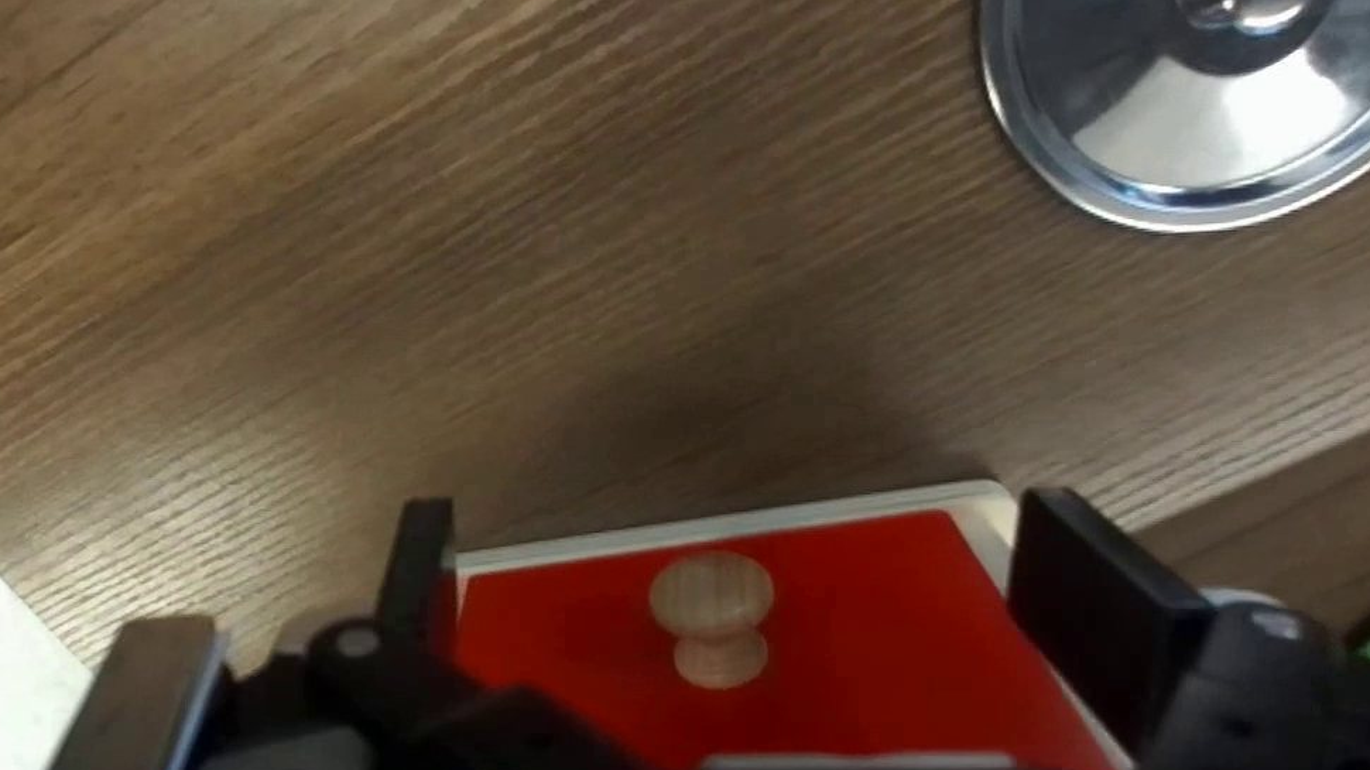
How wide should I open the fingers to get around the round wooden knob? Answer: 0.8 inches
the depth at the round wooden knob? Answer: 7.7 inches
